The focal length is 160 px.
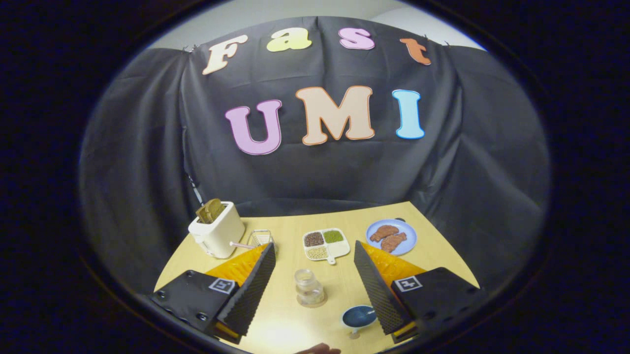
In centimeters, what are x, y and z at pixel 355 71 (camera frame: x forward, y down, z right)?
(56.6, -60.8, 17.1)

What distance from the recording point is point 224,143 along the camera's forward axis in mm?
694

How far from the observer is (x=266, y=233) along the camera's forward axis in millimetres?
581

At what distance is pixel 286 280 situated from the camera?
38.1 cm

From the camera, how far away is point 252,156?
735mm

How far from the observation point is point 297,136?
27.69 inches

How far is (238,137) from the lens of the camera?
0.69 metres

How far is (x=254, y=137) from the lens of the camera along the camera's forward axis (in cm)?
69.6

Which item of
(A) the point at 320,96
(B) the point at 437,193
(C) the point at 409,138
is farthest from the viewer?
(B) the point at 437,193

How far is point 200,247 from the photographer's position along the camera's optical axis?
18.93 inches

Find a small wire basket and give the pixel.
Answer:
[260,239]

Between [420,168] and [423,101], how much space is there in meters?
0.44

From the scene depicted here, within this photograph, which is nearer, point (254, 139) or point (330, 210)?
point (254, 139)

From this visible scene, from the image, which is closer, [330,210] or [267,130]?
[267,130]

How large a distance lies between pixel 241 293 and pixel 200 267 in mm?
574

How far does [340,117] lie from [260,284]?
733mm

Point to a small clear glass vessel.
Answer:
[310, 288]

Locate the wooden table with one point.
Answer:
(290, 320)

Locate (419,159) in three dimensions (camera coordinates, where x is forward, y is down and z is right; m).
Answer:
(0.735, -0.146, 0.536)

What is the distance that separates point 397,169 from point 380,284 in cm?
80.9
